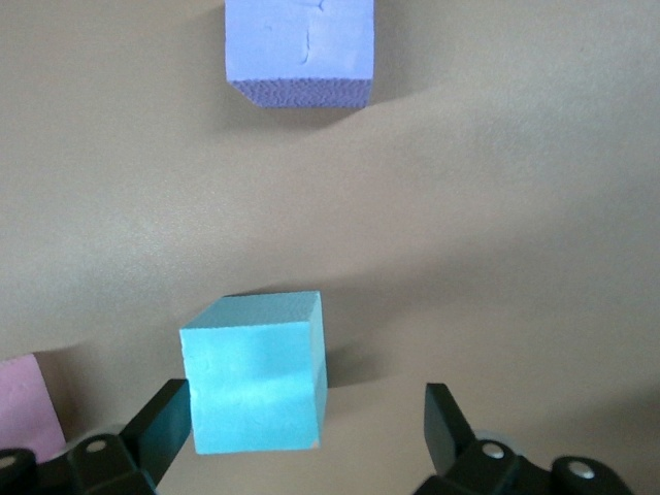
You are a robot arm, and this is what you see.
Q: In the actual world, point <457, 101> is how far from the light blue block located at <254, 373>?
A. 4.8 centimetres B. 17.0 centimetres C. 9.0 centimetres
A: B
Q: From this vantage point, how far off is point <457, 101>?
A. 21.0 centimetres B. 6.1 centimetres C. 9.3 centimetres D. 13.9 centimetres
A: A
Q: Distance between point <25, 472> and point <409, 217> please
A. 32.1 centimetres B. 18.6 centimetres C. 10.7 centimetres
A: B
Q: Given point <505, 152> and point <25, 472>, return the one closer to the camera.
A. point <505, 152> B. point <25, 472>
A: B
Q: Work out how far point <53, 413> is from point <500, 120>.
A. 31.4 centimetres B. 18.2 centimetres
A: A
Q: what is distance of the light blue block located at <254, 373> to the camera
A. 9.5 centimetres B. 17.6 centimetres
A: B
